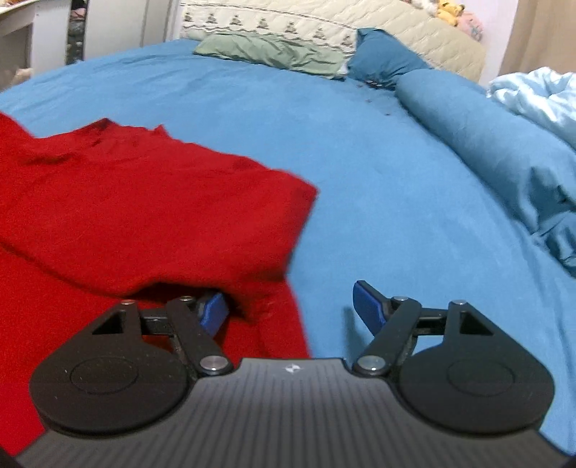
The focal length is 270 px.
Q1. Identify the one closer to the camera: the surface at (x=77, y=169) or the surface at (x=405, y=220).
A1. The surface at (x=77, y=169).

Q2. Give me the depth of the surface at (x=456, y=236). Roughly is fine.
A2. ~12 inches.

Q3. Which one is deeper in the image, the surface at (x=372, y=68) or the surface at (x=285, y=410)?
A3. The surface at (x=372, y=68).

